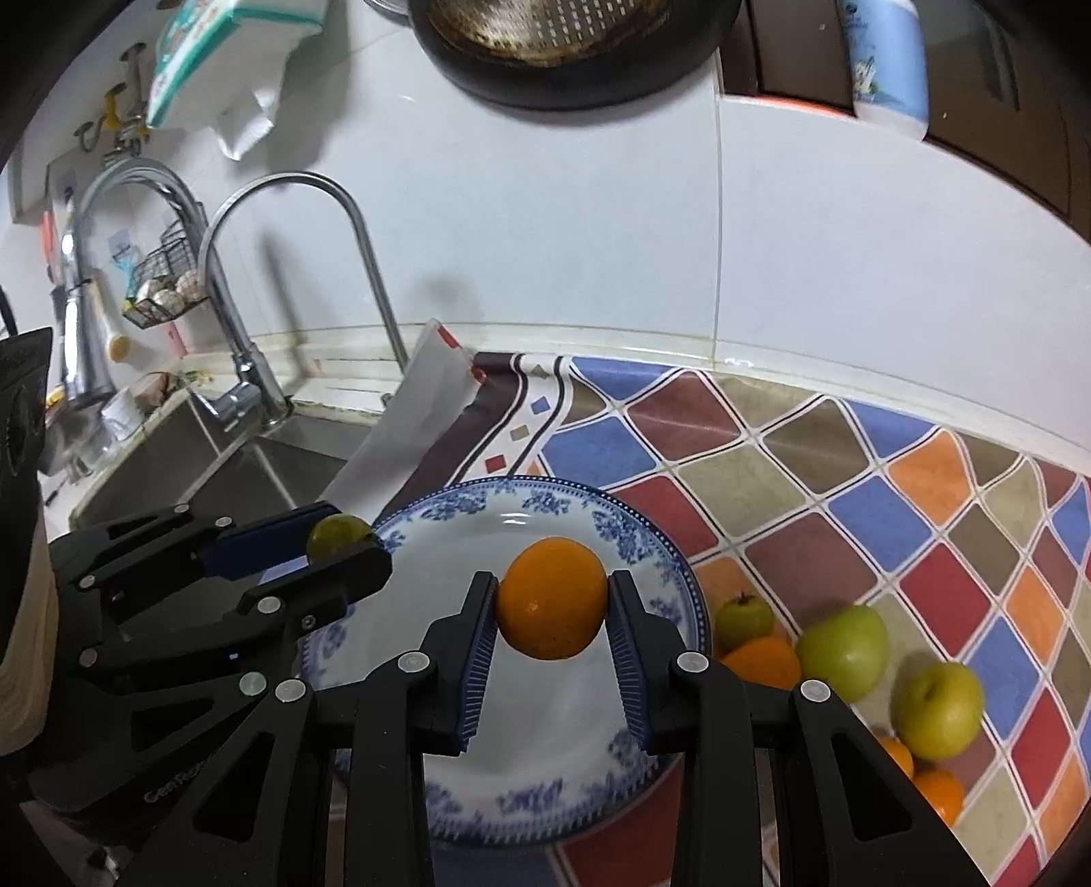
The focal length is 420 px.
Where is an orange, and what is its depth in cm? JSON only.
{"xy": [551, 598], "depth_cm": 10.7}
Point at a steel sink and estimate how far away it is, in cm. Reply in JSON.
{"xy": [205, 471], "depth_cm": 40.8}
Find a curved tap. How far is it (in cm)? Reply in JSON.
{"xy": [357, 223], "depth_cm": 22.6}
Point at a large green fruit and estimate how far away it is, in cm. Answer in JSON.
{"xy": [844, 652], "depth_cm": 13.5}
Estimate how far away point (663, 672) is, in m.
0.075
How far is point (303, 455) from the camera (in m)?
0.399
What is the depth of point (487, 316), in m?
0.363
